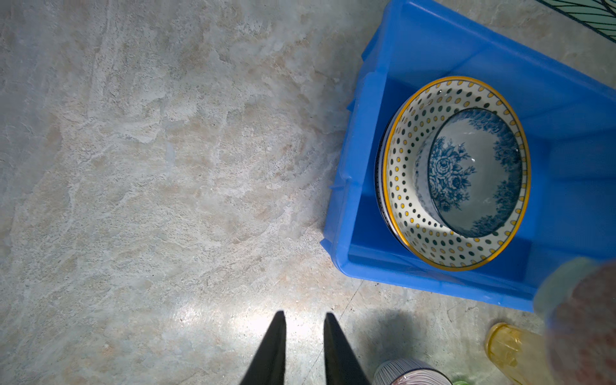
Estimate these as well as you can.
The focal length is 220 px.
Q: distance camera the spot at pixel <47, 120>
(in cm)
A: Looks like 22.6 centimetres.
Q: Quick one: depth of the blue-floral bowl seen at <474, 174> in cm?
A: About 25.0 centimetres.
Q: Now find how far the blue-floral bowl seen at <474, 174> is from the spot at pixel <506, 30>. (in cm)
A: Approximately 25.2 centimetres.
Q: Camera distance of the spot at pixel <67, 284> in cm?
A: It's 23.2 centimetres away.
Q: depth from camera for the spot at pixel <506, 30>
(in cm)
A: Approximately 32.9 centimetres.
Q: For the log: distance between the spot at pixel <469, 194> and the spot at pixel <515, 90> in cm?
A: It's about 12.9 centimetres.
